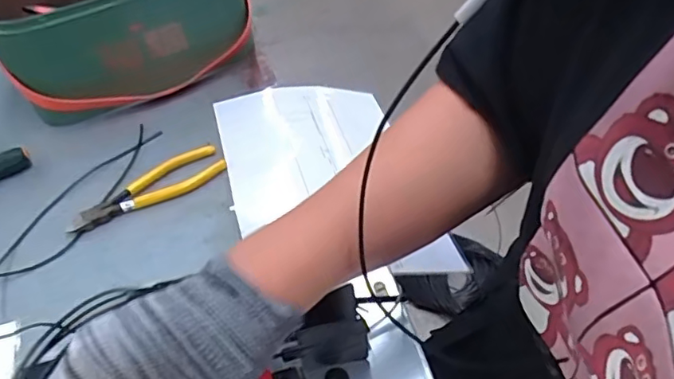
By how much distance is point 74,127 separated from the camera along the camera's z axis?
0.653m

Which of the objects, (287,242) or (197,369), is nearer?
(197,369)

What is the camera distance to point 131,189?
0.564m

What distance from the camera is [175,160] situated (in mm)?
590

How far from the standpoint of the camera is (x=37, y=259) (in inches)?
20.43

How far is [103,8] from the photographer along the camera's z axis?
0.593 meters

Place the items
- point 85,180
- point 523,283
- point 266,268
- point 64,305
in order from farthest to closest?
1. point 85,180
2. point 64,305
3. point 523,283
4. point 266,268

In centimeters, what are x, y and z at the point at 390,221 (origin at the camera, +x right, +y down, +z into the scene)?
(3.2, 1.9, 33.1)

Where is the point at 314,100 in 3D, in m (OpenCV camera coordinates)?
(-0.028, -0.110, 0.686)

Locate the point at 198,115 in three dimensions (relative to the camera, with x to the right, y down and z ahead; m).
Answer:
(-0.163, -0.088, 0.651)

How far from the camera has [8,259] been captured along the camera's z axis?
51.9 cm

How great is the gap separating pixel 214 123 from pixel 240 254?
379 mm

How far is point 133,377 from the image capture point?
226 mm

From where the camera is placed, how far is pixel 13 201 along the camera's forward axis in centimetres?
58.2

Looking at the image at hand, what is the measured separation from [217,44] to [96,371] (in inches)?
22.70

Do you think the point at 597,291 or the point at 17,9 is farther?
the point at 17,9

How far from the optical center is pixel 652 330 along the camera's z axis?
0.211 metres

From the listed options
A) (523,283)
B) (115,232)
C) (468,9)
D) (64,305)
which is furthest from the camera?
(115,232)

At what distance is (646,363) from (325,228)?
0.156 metres

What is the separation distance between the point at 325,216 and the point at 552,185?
0.384 ft

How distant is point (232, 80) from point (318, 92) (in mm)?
109

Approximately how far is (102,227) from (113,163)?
0.314 feet

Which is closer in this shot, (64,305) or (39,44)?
(64,305)
